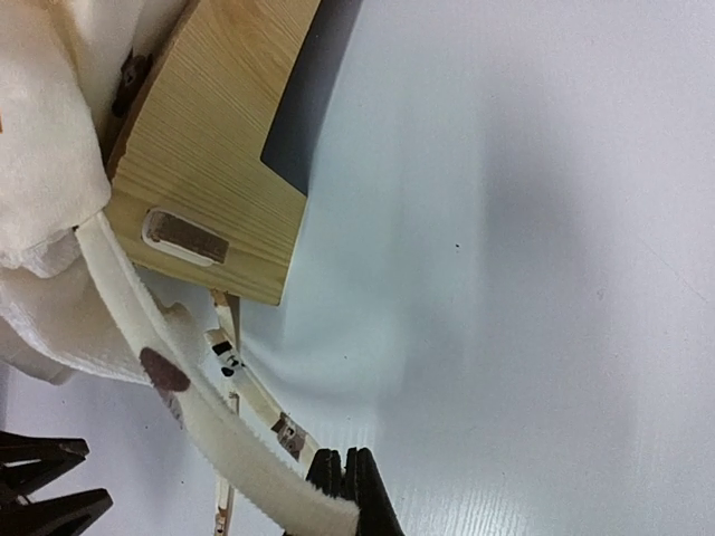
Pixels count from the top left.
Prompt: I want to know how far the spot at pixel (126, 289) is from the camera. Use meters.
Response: 0.078 m

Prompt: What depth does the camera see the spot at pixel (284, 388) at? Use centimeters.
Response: 18.8 cm

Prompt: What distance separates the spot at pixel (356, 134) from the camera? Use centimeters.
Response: 20.8 cm

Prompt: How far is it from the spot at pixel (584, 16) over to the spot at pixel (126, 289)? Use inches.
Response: 10.4 in

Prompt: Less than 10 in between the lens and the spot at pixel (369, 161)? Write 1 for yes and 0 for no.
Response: 1

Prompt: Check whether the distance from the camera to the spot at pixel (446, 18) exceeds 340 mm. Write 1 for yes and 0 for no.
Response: 0

